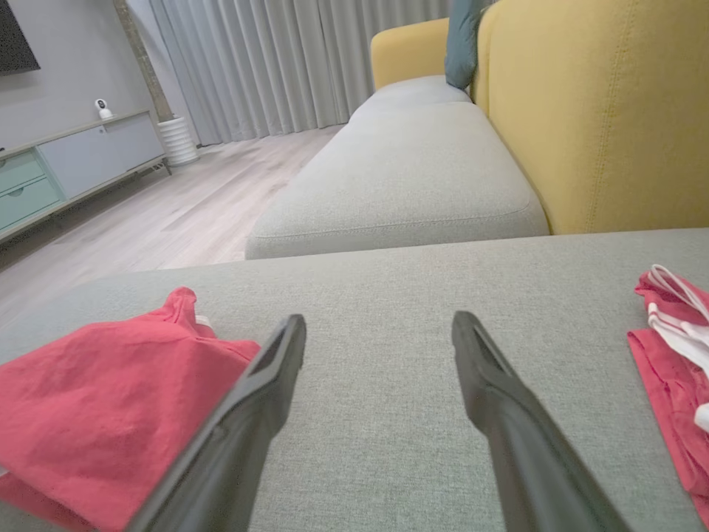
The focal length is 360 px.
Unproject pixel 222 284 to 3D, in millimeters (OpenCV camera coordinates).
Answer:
(-164, 24, 463)

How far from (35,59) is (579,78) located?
10.388 ft

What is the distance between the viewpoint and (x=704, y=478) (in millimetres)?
155

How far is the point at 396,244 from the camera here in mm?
625

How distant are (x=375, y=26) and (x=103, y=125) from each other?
2313 millimetres

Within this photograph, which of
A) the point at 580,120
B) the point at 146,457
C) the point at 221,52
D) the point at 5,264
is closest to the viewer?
the point at 146,457

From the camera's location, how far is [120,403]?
0.714 ft

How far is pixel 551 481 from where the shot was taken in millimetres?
57

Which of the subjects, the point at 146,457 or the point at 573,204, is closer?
the point at 146,457

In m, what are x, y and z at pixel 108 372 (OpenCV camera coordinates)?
(-0.154, 0.067, 0.227)

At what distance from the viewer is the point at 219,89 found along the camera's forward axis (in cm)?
379.4

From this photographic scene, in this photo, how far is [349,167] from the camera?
2.749 feet

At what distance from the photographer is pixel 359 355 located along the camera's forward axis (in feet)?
0.948

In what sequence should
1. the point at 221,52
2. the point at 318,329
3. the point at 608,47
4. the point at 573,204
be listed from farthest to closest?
the point at 221,52 → the point at 573,204 → the point at 608,47 → the point at 318,329

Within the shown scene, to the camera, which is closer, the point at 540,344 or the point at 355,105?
the point at 540,344

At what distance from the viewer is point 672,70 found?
1.300 feet

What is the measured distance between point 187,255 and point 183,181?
1.482m

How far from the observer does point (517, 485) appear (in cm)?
6.1

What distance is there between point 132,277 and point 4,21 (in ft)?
9.137

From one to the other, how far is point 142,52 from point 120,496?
3799 mm

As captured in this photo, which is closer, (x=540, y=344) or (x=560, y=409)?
(x=560, y=409)

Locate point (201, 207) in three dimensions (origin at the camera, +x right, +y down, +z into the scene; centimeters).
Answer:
(-87.0, -33.0, 214.4)

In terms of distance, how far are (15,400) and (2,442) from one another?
0.092 ft
